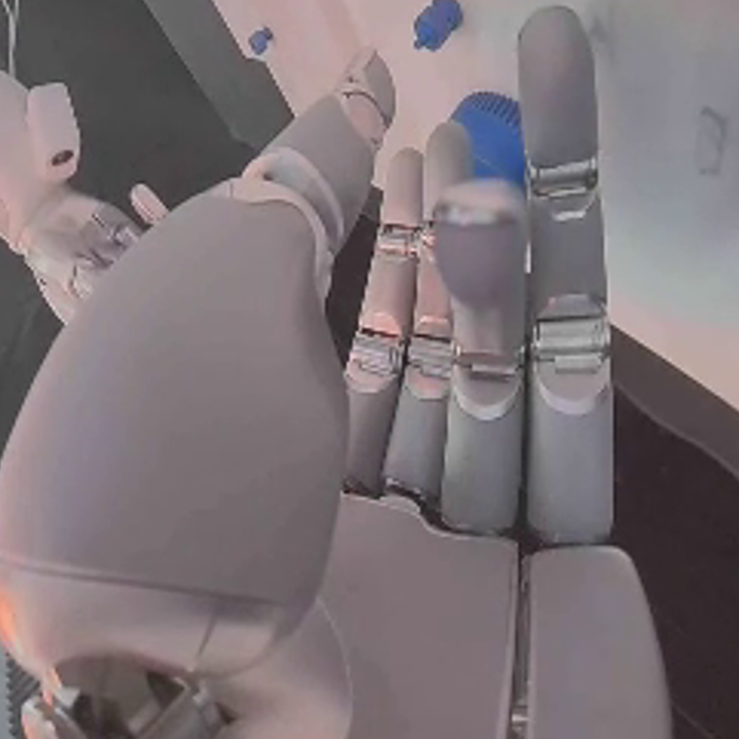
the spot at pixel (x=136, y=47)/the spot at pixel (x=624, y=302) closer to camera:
The spot at pixel (x=624, y=302)
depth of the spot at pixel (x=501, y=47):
0.128 metres
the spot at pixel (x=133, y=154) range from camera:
0.980 metres
